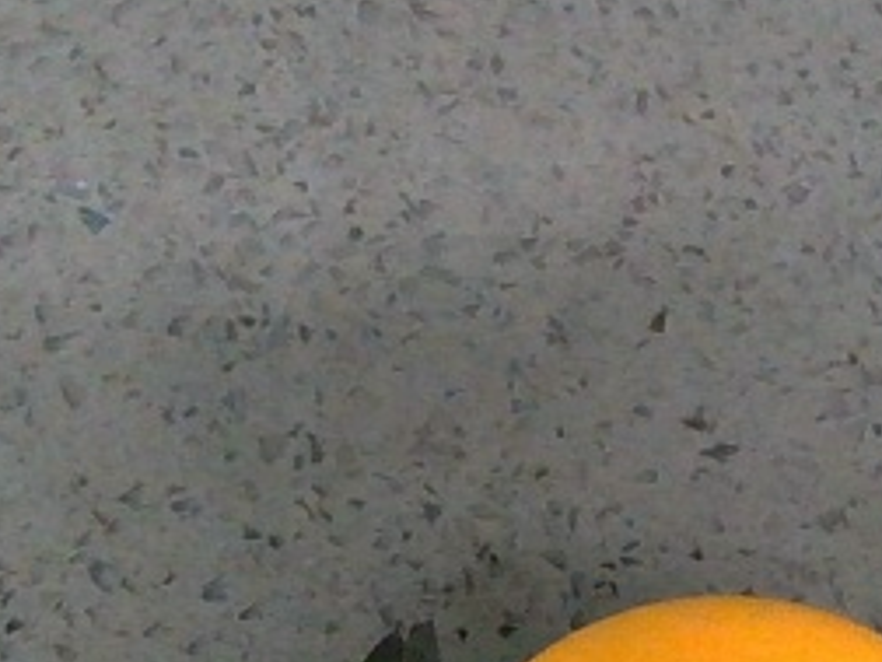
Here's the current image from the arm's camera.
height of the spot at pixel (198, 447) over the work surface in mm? It's 0mm up.
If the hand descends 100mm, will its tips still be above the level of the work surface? no
